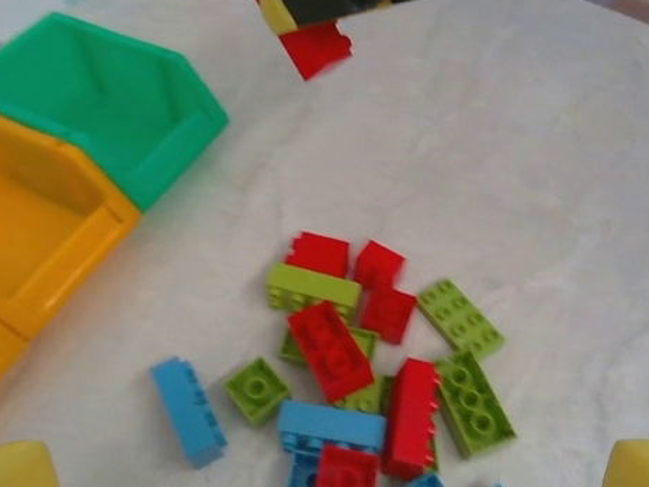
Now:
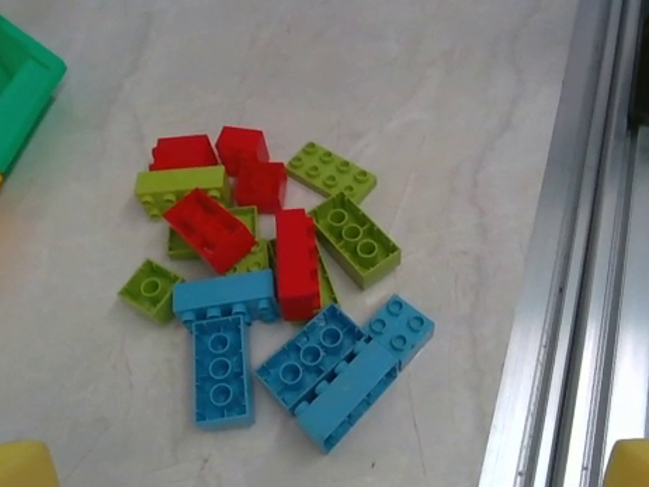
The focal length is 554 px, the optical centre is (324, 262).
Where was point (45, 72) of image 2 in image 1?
[208, 122]
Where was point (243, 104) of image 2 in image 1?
[387, 212]
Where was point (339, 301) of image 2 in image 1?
[439, 467]
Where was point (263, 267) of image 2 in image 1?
[374, 410]
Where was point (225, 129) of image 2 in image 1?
[370, 244]
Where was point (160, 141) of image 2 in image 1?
[303, 234]
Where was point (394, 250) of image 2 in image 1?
[508, 434]
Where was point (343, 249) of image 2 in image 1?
[456, 413]
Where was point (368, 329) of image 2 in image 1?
out of view
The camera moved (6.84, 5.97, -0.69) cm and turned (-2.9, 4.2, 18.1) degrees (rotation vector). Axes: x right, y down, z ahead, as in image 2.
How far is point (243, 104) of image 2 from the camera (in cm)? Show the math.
Match in image 1: (387, 212)
Lens distortion: small
Without the rotation = (387, 212) rotated by (2.9, -4.2, -18.1) degrees = (324, 173)
Shift in x = 324 - 243 = 81 px
Pixels from centre = 324 - 324 = 0 px
Depth = (focal length * move right - pixels from centre * move ahead) / shift = (554 * 6.84 - 0 * (-0.69)) / 81 = (3789.36 - 0) / 81 = 3789.36 / 81 = 46.8 cm
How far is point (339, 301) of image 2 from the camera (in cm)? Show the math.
Match in image 1: (439, 467)
Lens distortion: small
Without the rotation = (439, 467) rotated by (2.9, -4.2, -18.1) degrees = (448, 395)
Shift in x = 448 - 339 = 109 px
Pixels from centre = 448 - 324 = 124 px
Depth = (focal length * move right - pixels from centre * move ahead) / shift = (554 * 6.84 - 124 * (-0.69)) / 109 = (3789.36 - (-85.56)) / 109 = 3874.92 / 109 = 35.5 cm
